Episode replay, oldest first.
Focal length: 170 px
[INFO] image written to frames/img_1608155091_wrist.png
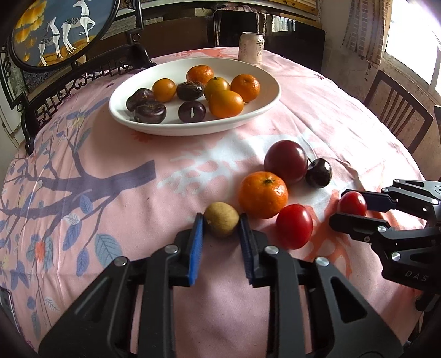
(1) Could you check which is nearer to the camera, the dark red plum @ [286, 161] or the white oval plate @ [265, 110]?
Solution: the dark red plum
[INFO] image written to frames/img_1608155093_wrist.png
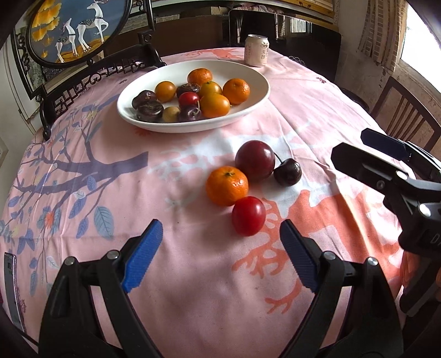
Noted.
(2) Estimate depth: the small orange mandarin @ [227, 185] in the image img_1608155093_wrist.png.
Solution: about 13.9 centimeters
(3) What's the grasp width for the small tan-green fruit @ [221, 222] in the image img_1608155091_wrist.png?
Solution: about 2.3 centimeters
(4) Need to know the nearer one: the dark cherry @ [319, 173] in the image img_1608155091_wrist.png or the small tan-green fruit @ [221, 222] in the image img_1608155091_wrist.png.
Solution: the small tan-green fruit
